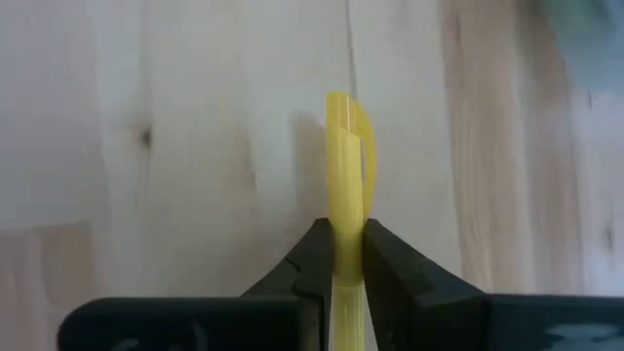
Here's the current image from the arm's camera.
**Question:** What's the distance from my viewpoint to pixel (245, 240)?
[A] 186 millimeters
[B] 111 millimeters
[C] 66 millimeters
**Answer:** [B] 111 millimeters

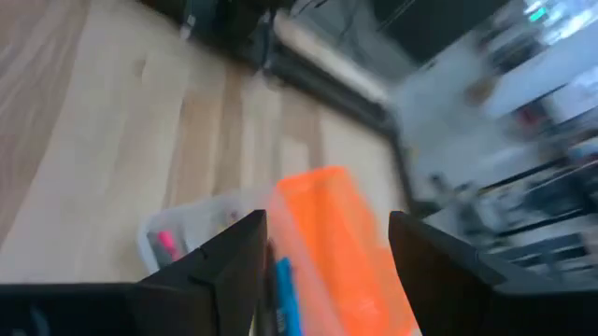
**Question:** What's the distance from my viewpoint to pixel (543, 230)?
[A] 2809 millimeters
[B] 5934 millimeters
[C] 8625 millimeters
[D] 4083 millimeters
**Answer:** [A] 2809 millimeters

